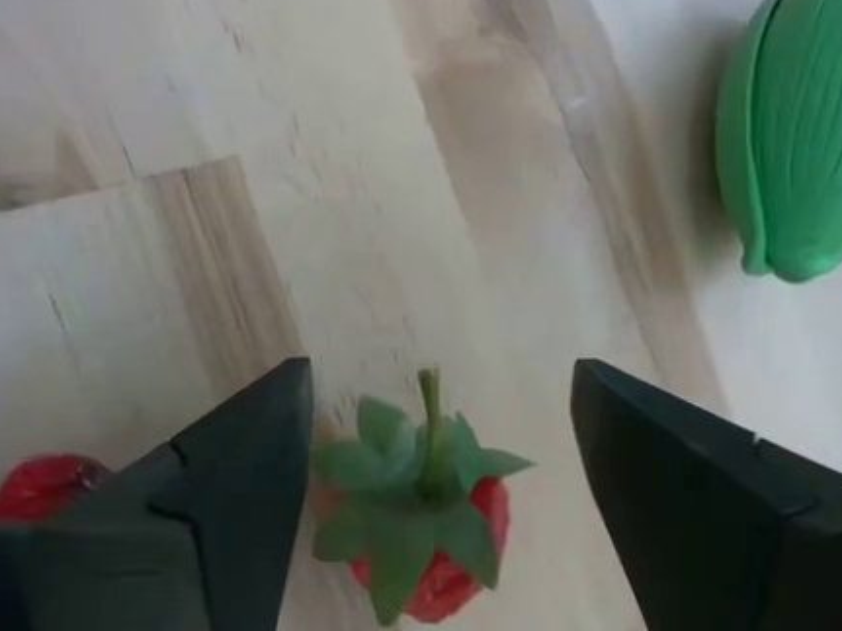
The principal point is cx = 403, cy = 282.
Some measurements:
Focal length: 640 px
- Please report the offset of the green oval pod from the fingertips as a signed x, y, z triple in centimeters along the camera axes x right, y down, z forward.
= (9.5, -6.7, 4.0)
